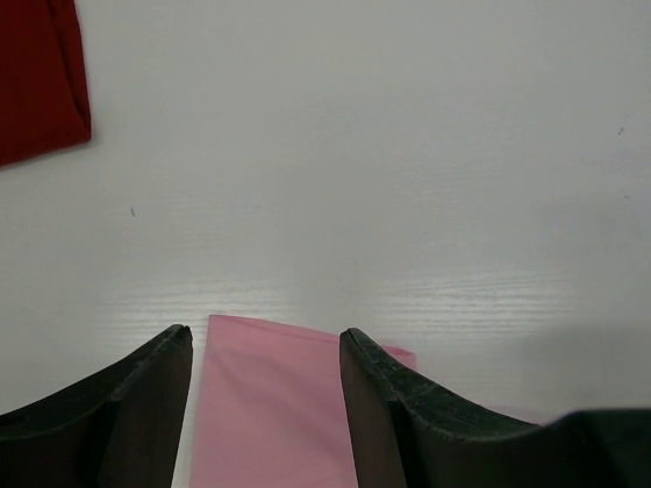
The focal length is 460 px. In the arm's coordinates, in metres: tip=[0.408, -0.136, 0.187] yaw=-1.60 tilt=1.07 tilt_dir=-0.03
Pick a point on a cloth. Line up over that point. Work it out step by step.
Cloth: pixel (273, 485)
Spot straight below the gripper: (275, 351)
Offset right in the picture ≈ -0.001 m
Offset up in the picture ≈ -0.086 m
Picture right, in the arm's axes = (cos(yaw), sin(yaw)) = (cos(-1.60), sin(-1.60)) = (-0.029, -1.000)
Picture up, in the arm's axes = (-sin(yaw), cos(yaw)) = (1.000, -0.029)
Move = offset right × picture right + offset up × picture up = -0.001 × (-0.029, -1.000) + (-0.086) × (1.000, -0.029) = (-0.086, 0.003) m
Target = tip + move = (0.408, -0.136) + (-0.086, 0.003) = (0.322, -0.133) m
Length of the move = √((-0.086)² + 0.003²) = 0.086 m
Lined up already (within 0.02 m)? 0.086 ≥ 0.02, so no
